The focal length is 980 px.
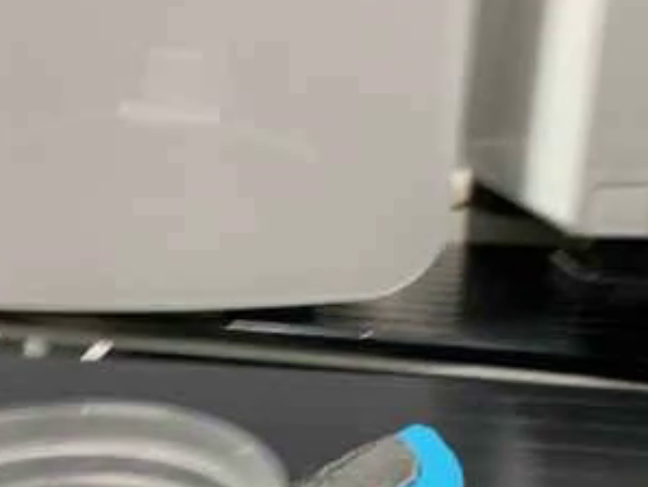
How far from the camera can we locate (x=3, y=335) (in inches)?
13.97

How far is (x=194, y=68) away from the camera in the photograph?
1.071 feet

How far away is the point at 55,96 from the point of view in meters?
0.327

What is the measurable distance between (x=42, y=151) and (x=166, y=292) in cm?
6.5

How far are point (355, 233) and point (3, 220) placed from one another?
123mm

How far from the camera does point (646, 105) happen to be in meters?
0.310

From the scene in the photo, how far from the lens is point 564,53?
0.321 metres

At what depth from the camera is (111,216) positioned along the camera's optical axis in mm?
343

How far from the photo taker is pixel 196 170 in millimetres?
339

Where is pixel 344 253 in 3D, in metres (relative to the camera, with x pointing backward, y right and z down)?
(-0.351, 0.007, 0.004)

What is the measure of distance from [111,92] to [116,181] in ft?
0.100

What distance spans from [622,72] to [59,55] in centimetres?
17.7

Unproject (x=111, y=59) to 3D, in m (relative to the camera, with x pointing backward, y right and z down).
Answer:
(-0.324, -0.069, -0.059)

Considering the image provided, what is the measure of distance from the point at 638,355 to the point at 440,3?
0.132 m

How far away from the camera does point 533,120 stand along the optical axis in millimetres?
349

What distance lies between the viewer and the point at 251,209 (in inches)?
13.56

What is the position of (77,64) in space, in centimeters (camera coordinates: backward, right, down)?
(-32.4, -8.0, -5.8)

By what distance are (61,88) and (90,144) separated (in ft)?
0.067
